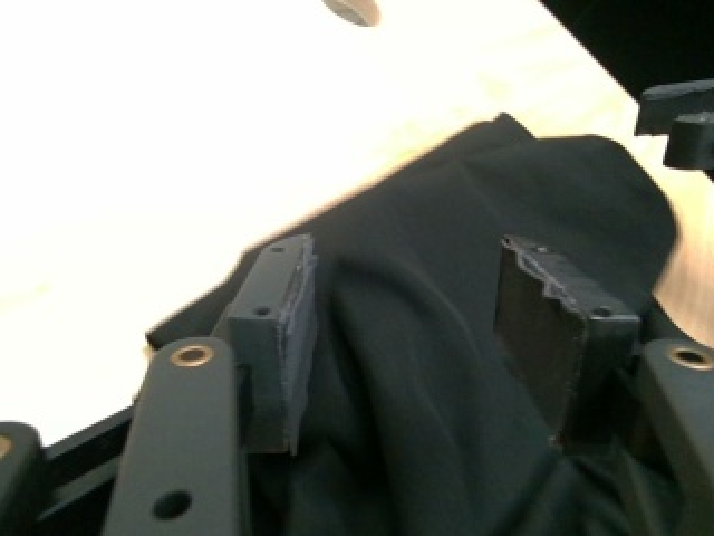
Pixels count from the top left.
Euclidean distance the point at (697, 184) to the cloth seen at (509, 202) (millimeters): 254
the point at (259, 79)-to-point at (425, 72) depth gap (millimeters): 71
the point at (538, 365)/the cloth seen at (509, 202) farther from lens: cloth seen at (509, 202)
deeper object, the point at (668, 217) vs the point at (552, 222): point at (668, 217)
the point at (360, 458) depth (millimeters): 178
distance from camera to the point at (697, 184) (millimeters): 426
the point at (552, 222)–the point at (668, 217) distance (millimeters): 130
